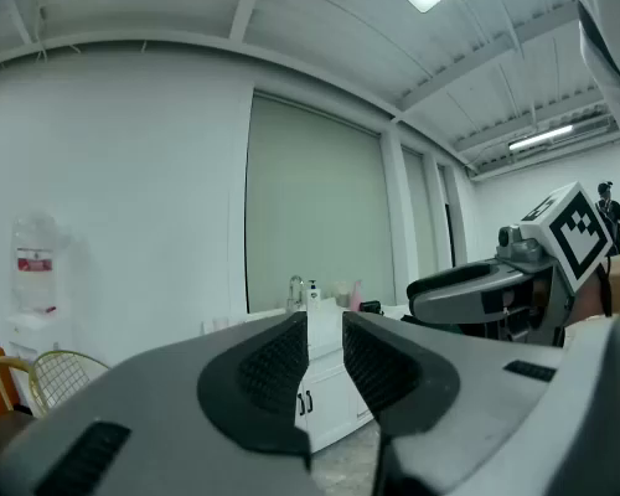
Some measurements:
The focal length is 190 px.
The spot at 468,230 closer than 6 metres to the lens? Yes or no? Yes.
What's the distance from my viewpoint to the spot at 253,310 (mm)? 1210 millimetres.
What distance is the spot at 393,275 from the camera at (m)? 1.998 metres.
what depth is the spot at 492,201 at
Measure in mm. 2896 millimetres.
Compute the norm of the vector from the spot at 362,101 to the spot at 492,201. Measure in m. 3.657 metres.
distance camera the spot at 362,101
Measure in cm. 165.2 centimetres.
